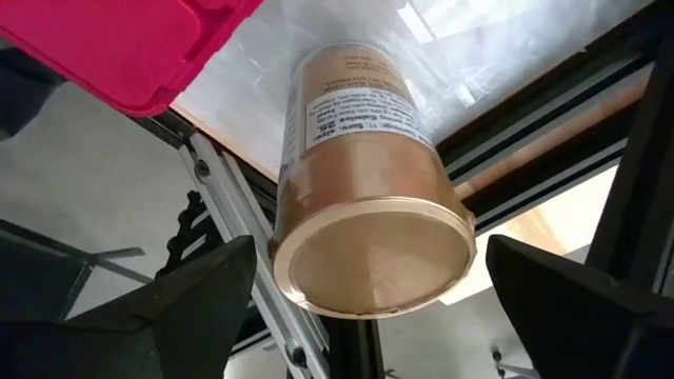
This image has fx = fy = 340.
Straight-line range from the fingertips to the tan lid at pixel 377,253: 7 mm.
